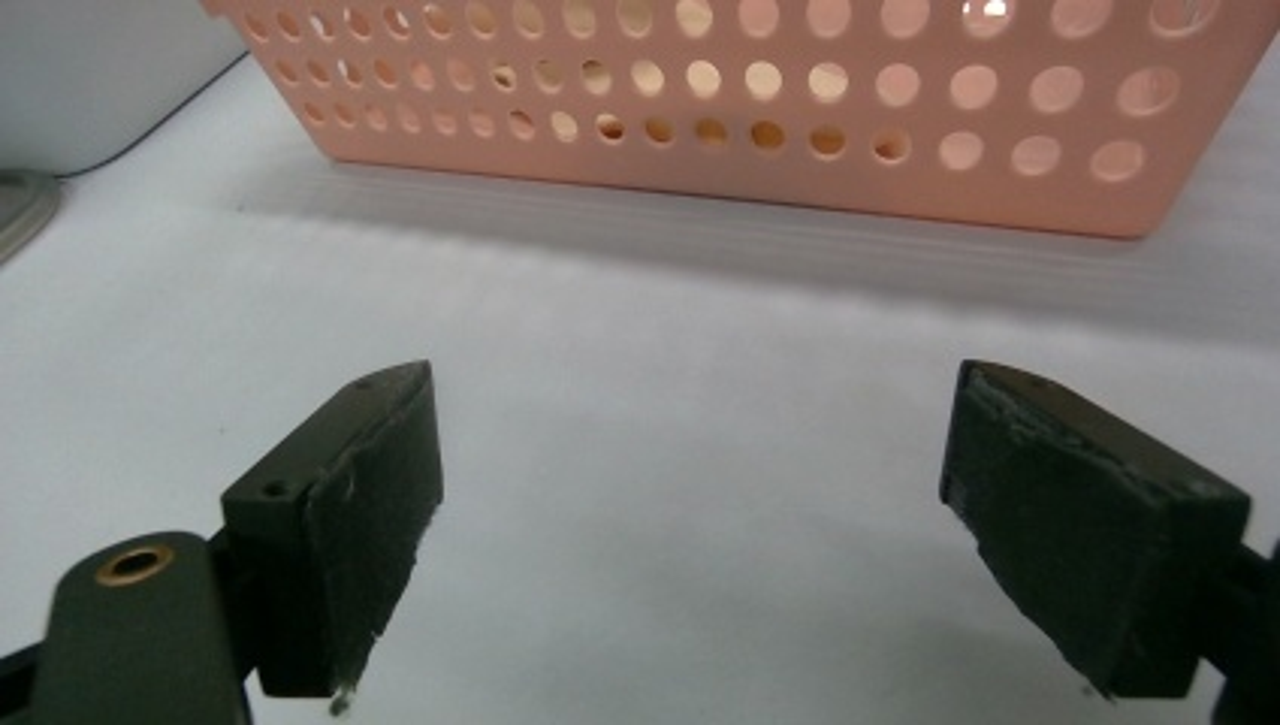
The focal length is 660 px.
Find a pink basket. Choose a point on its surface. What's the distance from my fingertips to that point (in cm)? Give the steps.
Where the fingertips would meet: pixel (690, 400), depth ≈ 11.2 cm
Pink basket: pixel (988, 113), depth ≈ 13.8 cm
Forward = object depth - fingertip depth = 13.8 - 11.2 = 2.6 cm
Right of the fingertips ≈ 6.5 cm
Down from the fingertips ≈ -5.9 cm
Straight-line distance = √(forward² + right² + down²) = √(2.6² + 6.5² + (-5.9)²) = 9.2 cm
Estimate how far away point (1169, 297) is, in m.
0.139
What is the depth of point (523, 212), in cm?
20.5
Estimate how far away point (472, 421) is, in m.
0.155
